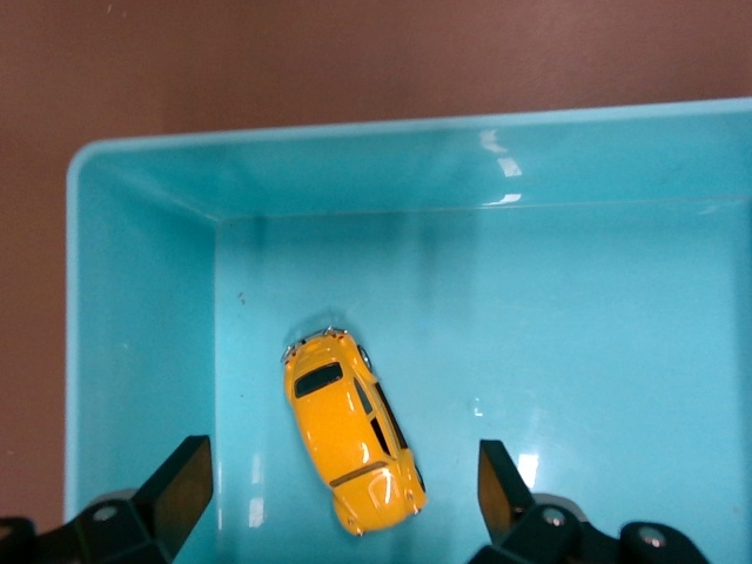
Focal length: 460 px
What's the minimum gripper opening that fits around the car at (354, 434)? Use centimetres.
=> 4.7 cm
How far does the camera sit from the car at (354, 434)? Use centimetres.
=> 22.2 cm
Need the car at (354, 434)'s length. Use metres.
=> 0.103 m
